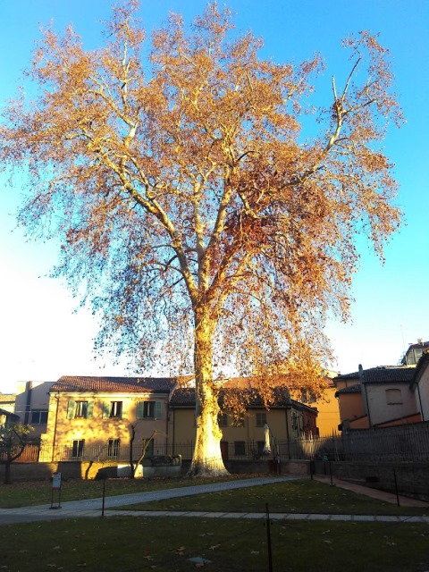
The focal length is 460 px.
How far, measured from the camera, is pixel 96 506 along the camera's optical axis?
516 inches

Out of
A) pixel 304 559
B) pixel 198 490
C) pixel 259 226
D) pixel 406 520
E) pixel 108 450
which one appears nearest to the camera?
pixel 304 559

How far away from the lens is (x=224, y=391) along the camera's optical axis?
922 inches

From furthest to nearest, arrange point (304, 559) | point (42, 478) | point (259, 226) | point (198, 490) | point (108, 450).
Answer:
point (108, 450) → point (42, 478) → point (259, 226) → point (198, 490) → point (304, 559)

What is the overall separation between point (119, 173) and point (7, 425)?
17.0 m

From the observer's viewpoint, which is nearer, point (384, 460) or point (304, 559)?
point (304, 559)

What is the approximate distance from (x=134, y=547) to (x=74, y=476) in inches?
831

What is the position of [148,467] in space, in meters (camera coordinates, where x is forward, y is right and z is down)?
(24.36, -3.50, 9.69)

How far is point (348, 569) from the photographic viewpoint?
5.68 metres

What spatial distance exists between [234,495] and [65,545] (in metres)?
7.43

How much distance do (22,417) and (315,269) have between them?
4273 cm

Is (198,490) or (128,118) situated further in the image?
(128,118)

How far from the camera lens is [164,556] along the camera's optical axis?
6520mm

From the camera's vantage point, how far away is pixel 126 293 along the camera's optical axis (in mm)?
21234

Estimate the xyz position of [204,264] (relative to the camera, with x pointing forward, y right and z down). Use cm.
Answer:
(2253, -51, -104)

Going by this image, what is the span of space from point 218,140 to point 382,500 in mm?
16555

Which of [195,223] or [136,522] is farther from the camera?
[195,223]

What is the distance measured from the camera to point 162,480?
21.4 m

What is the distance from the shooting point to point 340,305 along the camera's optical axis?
19750mm

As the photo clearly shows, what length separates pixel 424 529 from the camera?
26.2 feet

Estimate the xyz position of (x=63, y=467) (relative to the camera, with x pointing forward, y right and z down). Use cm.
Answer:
(2602, -862, 1035)

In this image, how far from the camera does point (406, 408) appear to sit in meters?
36.8

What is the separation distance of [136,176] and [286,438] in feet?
77.4
